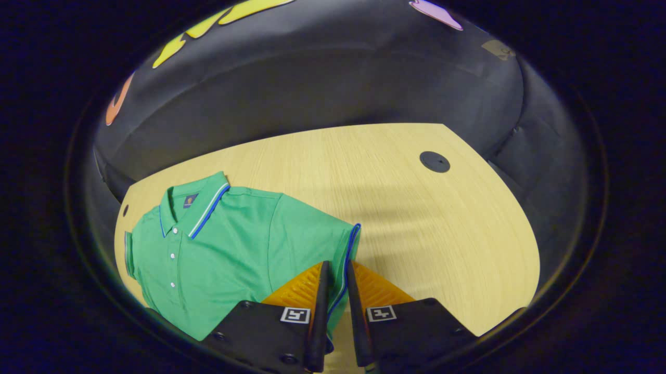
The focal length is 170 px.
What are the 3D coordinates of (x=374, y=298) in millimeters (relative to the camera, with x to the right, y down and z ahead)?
(25, 73, 79)

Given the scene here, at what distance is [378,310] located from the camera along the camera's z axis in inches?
2.43

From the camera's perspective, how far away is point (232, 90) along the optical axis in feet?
0.690

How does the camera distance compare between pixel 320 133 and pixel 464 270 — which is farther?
pixel 320 133

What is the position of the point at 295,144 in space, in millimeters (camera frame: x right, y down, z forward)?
(-69, -96, 287)

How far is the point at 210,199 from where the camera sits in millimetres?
199

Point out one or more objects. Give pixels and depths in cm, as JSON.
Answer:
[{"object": "green shirt", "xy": [229, 249], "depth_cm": 15.4}, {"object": "table", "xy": [416, 218], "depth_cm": 17.1}]

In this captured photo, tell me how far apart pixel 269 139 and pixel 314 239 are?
0.833 feet

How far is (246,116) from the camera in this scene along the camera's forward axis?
26.9 cm

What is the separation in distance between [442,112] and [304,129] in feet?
1.095

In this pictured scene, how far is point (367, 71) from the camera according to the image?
0.226 metres

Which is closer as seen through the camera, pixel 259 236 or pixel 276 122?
pixel 259 236

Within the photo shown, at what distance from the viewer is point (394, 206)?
18.5 cm

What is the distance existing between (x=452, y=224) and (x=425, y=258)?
0.062m

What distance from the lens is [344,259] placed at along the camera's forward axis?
0.142 m

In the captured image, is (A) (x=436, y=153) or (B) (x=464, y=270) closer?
(B) (x=464, y=270)

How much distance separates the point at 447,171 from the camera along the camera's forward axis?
0.721ft

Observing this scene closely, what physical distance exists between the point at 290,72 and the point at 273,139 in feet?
0.510
